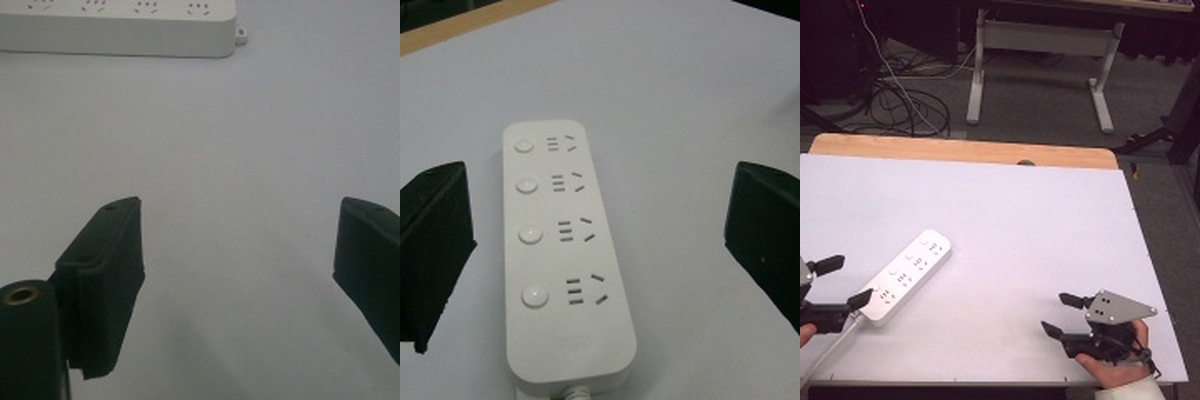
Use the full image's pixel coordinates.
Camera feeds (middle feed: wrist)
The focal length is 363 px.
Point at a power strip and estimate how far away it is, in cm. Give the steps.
Position in the image: (564, 251)
Edges: (505, 261), (616, 259)
Size in pixels = √((616 − 505)² + (261 − 259)²) = 111 px
Real size ≈ 6.6 cm
Distance from the camera = focal length × real size / size in pixels = 363 × 6.6 / 111 = 21.6 cm
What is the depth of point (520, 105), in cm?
37.2
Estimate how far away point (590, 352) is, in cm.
18.3
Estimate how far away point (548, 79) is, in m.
0.41
